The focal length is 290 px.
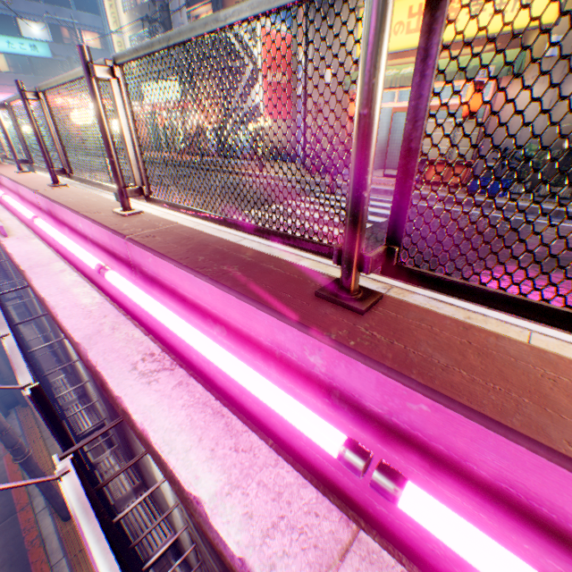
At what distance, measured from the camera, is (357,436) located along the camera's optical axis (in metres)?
1.20

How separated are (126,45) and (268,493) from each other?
33423 mm

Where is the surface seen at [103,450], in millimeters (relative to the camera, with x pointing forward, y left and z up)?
(7957, 5085, -4588)

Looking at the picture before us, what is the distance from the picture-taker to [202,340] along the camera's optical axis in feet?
4.78

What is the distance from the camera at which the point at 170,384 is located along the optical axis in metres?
1.92

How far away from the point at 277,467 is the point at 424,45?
6.14ft

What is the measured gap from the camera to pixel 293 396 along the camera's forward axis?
4.66 ft

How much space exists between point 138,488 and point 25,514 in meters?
3.39

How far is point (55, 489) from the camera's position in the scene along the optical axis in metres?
6.12

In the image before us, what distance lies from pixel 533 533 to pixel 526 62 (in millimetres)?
11301

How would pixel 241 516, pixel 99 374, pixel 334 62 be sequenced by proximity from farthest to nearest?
pixel 334 62
pixel 99 374
pixel 241 516

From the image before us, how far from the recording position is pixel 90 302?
285 cm

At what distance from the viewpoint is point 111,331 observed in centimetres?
244

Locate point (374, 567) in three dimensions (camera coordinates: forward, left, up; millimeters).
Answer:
(1109, -345, -1090)

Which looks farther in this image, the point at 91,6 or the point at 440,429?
the point at 91,6

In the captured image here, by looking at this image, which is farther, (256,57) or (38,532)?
(256,57)

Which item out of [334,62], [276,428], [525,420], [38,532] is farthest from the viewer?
[334,62]

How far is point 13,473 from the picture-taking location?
747 centimetres

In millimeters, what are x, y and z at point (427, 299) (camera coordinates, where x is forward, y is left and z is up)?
(3289, -1629, -159)

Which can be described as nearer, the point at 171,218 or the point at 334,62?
the point at 171,218

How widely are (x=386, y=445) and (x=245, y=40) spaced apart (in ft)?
67.8

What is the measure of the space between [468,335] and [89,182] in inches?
180

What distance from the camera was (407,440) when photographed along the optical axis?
1.02m
